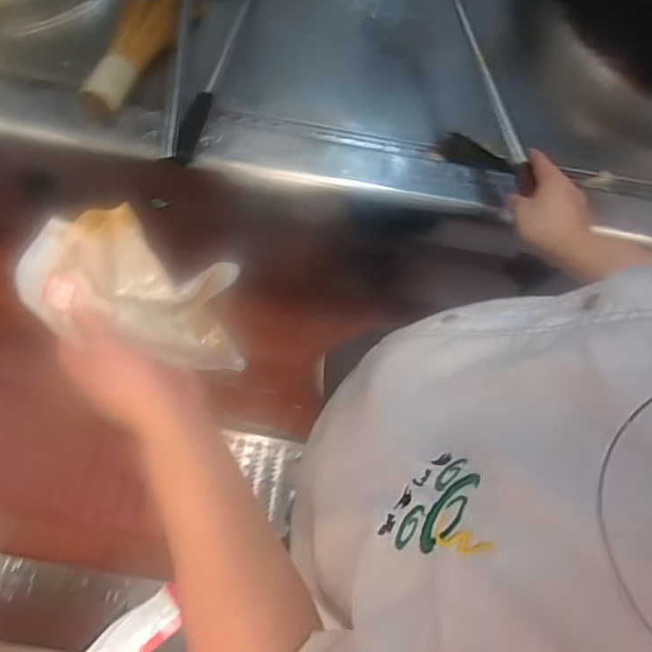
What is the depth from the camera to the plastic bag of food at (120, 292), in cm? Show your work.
Edges: (14, 286), (236, 344)
Actual size parallel to the image plane: about 19.5 cm
Size in pixels = sqrt((236 - 14)^2 + (344 - 286)^2) = 229 px
Focal length: about 530 px
Distance from the camera = focal length * actual size / size in pixels = 530 * 19.5 / 229 = 45.1 cm
